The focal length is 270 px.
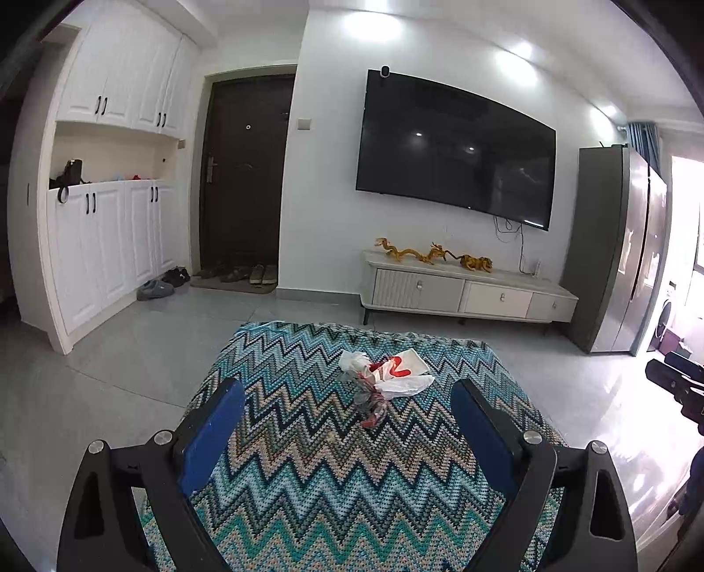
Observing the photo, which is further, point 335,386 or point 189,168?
point 189,168

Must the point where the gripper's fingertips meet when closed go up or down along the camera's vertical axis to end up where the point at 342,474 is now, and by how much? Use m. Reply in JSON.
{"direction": "down", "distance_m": 0.167}

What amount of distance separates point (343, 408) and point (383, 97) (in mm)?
1775

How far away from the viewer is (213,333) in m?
1.42

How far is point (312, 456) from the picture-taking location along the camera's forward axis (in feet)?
0.99

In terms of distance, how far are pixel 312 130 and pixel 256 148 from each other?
85.1 centimetres

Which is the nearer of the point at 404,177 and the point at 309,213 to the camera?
the point at 404,177

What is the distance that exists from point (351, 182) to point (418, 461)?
1.65m

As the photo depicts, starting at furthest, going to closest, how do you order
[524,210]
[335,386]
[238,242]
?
1. [238,242]
2. [524,210]
3. [335,386]

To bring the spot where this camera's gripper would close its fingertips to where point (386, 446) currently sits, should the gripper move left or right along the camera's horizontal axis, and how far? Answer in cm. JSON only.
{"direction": "right", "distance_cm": 5.2}

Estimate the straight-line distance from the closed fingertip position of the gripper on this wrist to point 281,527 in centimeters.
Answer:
21.9

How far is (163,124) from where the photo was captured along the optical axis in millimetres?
1439

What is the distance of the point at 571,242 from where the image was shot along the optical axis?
174.3 cm

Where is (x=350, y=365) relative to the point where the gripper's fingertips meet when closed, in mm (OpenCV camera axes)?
(5, 67, 334)

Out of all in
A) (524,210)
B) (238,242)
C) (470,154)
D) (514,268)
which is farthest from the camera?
(238,242)

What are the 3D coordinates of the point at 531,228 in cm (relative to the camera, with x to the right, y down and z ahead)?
(145.3, -61.7, 172.3)

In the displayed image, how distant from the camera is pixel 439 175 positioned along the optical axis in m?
1.55

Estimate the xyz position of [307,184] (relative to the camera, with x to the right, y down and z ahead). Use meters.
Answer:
(-0.263, -0.800, 1.636)

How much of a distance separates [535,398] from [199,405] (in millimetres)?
1442

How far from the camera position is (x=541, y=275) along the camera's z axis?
1877 mm

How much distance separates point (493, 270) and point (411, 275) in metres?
0.73

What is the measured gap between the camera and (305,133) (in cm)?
150.7

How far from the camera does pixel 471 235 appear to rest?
1.75 m

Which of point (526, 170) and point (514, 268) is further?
point (514, 268)

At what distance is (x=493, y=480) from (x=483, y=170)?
1976 mm

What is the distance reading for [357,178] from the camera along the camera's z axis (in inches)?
61.11

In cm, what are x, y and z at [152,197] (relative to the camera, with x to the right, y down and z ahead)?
(-156.3, -87.3, 162.0)
